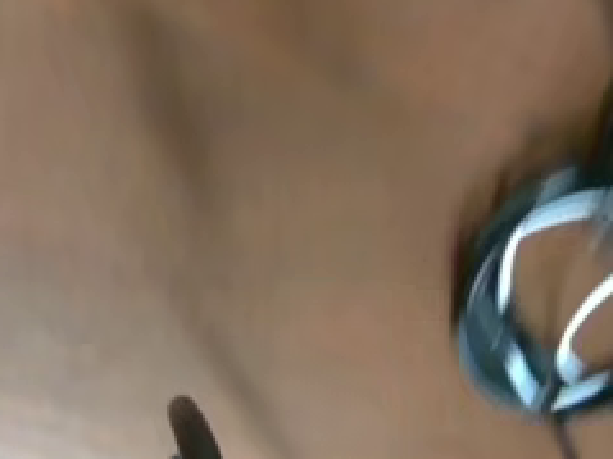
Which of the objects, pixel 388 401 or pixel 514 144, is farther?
pixel 514 144

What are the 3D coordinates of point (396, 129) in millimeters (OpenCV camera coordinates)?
(37, -42, 367)

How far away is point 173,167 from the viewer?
34.0cm

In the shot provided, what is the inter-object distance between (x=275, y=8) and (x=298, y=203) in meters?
0.082

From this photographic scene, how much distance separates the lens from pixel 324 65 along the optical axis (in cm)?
36.3

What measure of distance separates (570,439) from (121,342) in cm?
20.1

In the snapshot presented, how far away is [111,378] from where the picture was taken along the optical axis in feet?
1.061

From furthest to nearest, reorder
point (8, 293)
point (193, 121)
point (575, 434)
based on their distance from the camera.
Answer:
1. point (575, 434)
2. point (193, 121)
3. point (8, 293)

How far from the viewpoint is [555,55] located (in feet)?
1.284

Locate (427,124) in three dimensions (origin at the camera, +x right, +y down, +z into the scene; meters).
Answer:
(0.050, -0.044, 0.371)

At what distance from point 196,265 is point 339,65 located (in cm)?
10.5

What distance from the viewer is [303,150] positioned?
1.167 feet

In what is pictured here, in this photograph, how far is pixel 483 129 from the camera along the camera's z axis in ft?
1.240

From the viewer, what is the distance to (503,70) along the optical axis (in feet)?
1.260

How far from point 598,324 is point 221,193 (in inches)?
6.99

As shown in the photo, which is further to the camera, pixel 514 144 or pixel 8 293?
pixel 514 144

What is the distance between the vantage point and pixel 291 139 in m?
0.355

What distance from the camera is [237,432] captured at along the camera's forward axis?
33.4 centimetres

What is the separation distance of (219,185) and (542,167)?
0.144m

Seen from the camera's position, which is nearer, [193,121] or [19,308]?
[19,308]

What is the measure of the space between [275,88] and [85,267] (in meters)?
0.109

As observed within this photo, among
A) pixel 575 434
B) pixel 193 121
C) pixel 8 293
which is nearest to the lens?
pixel 8 293

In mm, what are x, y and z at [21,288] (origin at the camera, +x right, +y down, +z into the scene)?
(-112, 23, 319)
